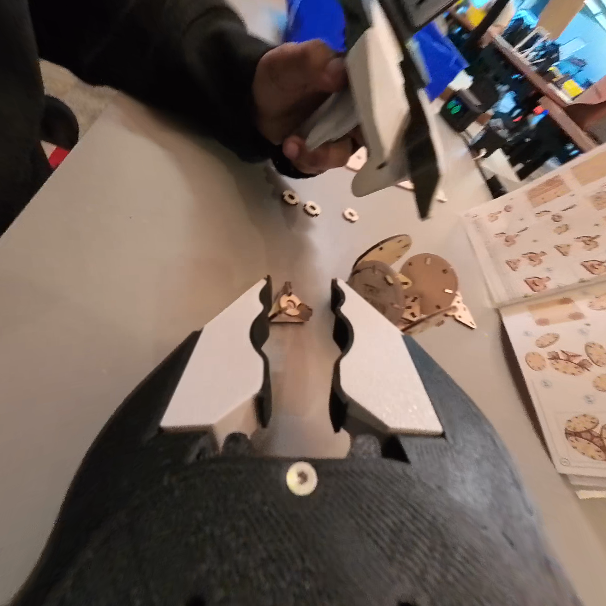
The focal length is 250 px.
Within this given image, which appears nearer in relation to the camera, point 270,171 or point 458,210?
point 270,171

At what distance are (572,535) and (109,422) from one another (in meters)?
0.337

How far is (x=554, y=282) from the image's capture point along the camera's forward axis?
285 mm

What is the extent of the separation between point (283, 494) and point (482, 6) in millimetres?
5106

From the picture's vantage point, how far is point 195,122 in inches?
9.82

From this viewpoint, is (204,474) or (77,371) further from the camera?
(77,371)

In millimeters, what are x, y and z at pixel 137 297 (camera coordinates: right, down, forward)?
(-102, -3, 156)

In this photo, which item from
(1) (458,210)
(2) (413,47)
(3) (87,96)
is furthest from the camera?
(3) (87,96)

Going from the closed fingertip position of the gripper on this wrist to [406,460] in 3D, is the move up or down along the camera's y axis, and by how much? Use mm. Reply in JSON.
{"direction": "down", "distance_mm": 50}

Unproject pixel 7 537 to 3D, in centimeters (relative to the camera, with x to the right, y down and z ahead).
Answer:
(-11.3, 9.0, 9.7)

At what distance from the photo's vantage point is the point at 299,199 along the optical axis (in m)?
0.255

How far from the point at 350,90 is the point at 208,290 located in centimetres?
14.5

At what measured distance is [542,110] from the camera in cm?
224.0

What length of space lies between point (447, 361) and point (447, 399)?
197mm

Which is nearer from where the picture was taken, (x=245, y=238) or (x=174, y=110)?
(x=245, y=238)

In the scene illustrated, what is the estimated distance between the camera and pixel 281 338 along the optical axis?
182 mm

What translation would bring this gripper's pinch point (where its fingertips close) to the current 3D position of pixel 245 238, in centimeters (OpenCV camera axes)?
(-4.7, -3.9, 5.8)

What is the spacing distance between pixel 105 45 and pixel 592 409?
51.2 centimetres

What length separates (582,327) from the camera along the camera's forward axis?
0.818 ft

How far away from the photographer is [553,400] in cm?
24.0

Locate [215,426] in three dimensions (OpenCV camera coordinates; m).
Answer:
(-0.022, 0.030, 0.063)

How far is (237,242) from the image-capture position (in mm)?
205

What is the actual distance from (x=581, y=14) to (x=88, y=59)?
277.14 inches

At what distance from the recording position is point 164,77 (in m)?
0.215

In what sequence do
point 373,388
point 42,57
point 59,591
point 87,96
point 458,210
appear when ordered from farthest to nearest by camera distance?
point 87,96, point 458,210, point 42,57, point 373,388, point 59,591

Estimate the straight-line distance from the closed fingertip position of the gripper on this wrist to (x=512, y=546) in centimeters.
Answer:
12.8

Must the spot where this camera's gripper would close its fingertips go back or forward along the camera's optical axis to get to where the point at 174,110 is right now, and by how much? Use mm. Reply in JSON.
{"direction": "forward", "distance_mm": 88}
